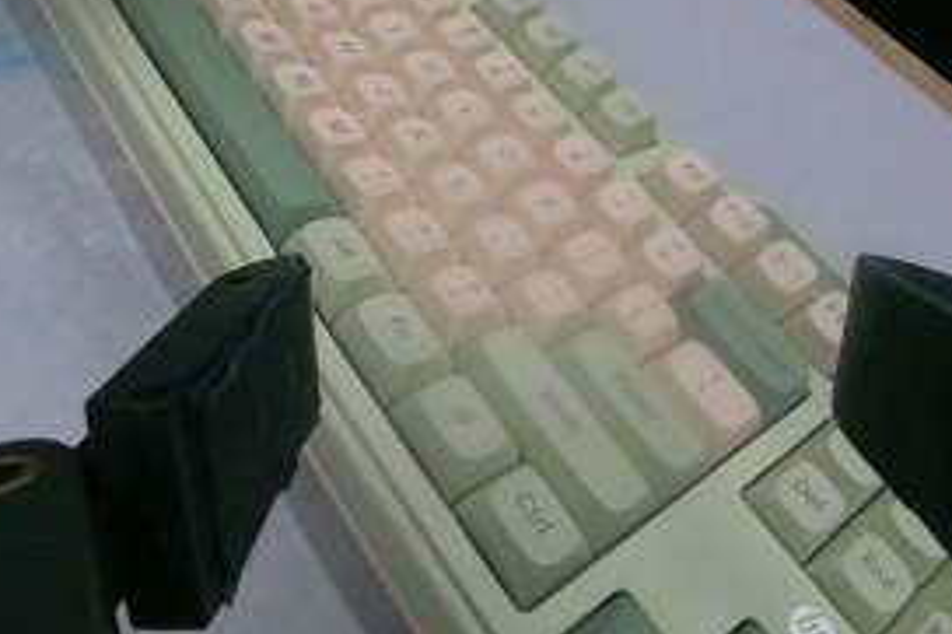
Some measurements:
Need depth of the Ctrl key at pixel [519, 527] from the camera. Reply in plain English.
The image puts the Ctrl key at pixel [519, 527] at a depth of 14.0 cm.

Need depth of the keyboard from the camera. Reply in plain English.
The image puts the keyboard at a depth of 15.2 cm.

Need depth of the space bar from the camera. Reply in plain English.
The image puts the space bar at a depth of 17.7 cm.

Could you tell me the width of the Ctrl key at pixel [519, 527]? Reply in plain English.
For the Ctrl key at pixel [519, 527], the width is 1.7 cm.

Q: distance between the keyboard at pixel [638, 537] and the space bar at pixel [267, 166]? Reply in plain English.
The actual distance between the keyboard at pixel [638, 537] and the space bar at pixel [267, 166] is close to 11.6 cm.

